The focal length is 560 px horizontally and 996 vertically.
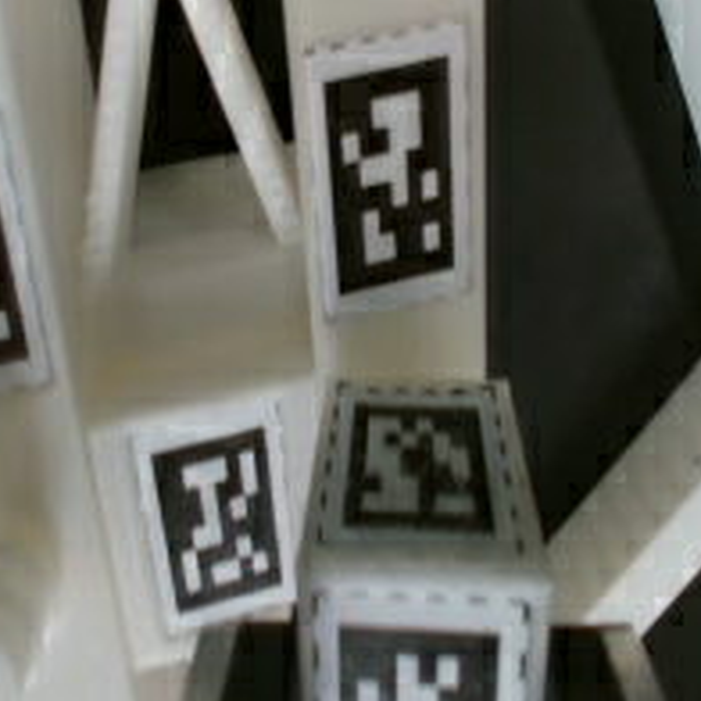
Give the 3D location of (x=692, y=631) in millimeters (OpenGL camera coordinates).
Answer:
(159, -73, -256)

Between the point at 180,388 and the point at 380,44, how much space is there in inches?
2.07

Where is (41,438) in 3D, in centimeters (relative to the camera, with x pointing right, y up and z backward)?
(-5.8, -0.9, -10.8)

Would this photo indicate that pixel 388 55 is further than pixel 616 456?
No

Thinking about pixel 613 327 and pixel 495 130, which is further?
pixel 613 327

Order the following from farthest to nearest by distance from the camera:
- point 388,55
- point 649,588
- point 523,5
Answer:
point 649,588 → point 523,5 → point 388,55

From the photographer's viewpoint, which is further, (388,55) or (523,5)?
(523,5)

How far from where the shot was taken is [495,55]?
187 millimetres

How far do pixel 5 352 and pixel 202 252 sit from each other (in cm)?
3.6

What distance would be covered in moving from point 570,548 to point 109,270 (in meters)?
0.186

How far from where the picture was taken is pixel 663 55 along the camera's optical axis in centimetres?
19.2

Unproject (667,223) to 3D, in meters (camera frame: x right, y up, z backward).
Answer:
(0.118, 0.027, -0.206)

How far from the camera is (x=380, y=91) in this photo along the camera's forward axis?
4.05 inches

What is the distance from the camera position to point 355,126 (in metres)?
0.104

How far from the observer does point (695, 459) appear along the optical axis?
0.206 m

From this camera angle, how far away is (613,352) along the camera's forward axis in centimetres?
21.7

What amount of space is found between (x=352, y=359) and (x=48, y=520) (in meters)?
0.061

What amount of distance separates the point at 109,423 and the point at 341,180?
5.1cm

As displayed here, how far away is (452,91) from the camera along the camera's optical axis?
0.339 ft

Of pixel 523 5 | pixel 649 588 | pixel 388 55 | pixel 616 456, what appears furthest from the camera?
pixel 616 456

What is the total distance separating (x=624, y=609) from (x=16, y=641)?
19.7cm

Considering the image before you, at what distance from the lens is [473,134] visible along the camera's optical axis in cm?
10.6

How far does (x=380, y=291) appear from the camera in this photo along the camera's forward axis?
110 millimetres
